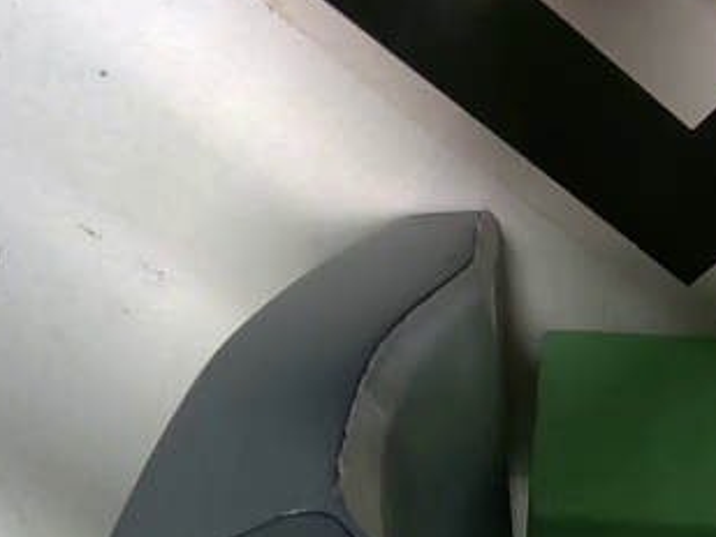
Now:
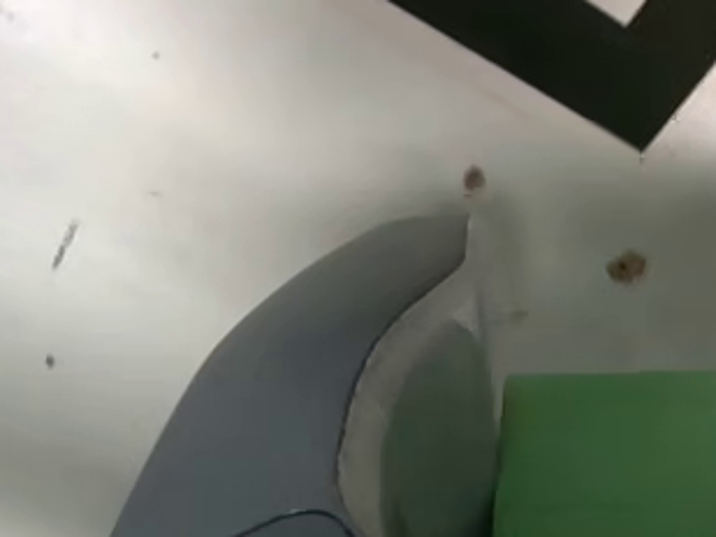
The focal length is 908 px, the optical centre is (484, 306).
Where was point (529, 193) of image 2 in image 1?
[541, 307]
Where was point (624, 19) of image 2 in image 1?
[691, 124]
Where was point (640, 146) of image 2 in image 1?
[687, 276]
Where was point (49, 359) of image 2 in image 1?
out of view
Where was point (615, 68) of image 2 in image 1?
[670, 178]
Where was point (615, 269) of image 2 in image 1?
hidden
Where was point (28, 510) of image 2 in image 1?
out of view
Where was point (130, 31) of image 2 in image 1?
[77, 40]
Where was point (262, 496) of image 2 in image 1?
on the gripper
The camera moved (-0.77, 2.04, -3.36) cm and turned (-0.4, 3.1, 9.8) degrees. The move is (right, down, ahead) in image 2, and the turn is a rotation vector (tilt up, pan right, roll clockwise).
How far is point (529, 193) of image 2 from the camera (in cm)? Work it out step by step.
Same point in image 1: (541, 307)
Lens distortion: small
Corrected for the turn = (541, 307) rotated by (0.4, -3.1, -9.8) degrees = (491, 295)
Parallax in y = 295 - 193 = 102 px
Pixels from centre = 295 - 306 = -11 px
Depth = (focal length * move down - pixels from centre * move ahead) / parallax = (908 * 2.04 - (-11) * (-3.36)) / 102 = (1852.32 - 36.96) / 102 = 1815.36 / 102 = 17.8 cm
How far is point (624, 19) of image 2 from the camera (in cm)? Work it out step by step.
Same point in image 1: (691, 124)
Lens distortion: small
Corrected for the turn = (691, 124) rotated by (0.4, -3.1, -9.8) degrees = (606, 91)
Parallax in y = 91 - 19 = 72 px
Pixels from centre = 91 - 306 = -215 px
Depth = (focal length * move down - pixels from centre * move ahead) / parallax = (908 * 2.04 - (-215) * (-3.36)) / 72 = (1852.32 - 722.4) / 72 = 1129.92 / 72 = 15.7 cm
